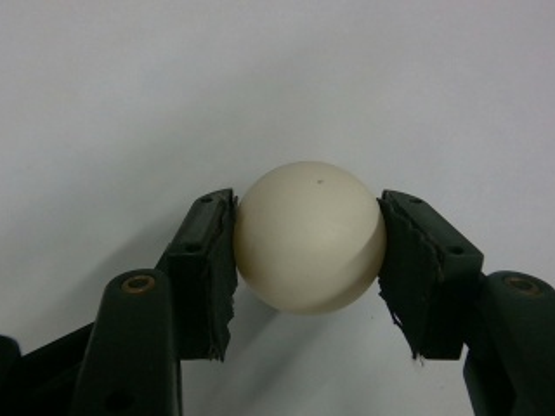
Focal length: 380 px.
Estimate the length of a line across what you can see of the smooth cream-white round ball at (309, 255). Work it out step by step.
True size: about 3.3 cm
Endpoints: (309, 162), (309, 312)
Size in pixels = 312 - 162 = 150 px
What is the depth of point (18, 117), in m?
0.152
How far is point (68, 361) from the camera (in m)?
0.064
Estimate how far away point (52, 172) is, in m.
0.146
